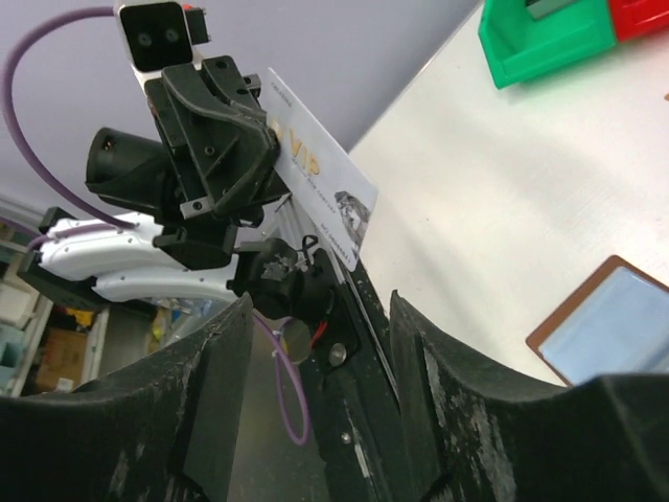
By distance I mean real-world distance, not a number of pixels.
<question>Calculate the distance from pixel 307,208 to pixel 377,229. A rough figure will do. Answer in a sentence.</question>
<answer>The distance from pixel 307,208 to pixel 377,229 is 384 millimeters.</answer>
<question>Guess how far pixel 377,229 is from the lens. A rough figure will do. Answer in a sentence.</question>
<answer>Measured from the camera, pixel 377,229 is 574 millimeters away.</answer>
<question>Pixel 307,208 and pixel 18,315: which of them is farther from the lens? Answer in a sentence.</question>
<answer>Comparing pixel 307,208 with pixel 18,315, the object at greater depth is pixel 18,315.</answer>
<question>How far off is pixel 564,208 from whoever took this picture? A rough figure will do. Answer in a sentence.</question>
<answer>As far as I can tell, pixel 564,208 is 384 millimeters from the camera.</answer>
<question>What's the distance from my viewpoint to pixel 592,126? A rough figure will do. Answer in a sentence.</question>
<answer>In this image, the depth of pixel 592,126 is roughly 397 millimeters.</answer>
<question>From where this photo was taken, how far away is pixel 371,269? A rough figure will do. Answer in a sentence.</question>
<answer>From the viewpoint of this photo, pixel 371,269 is 553 millimeters away.</answer>
<question>Tell me if pixel 112,84 is nearer to the camera than 300 millimeters.</question>
<answer>no</answer>
<question>I need the actual distance from pixel 592,126 to pixel 564,208, not the on-screen one. A rough figure will do. Answer in a sentence.</question>
<answer>Pixel 592,126 and pixel 564,208 are 90 millimeters apart.</answer>
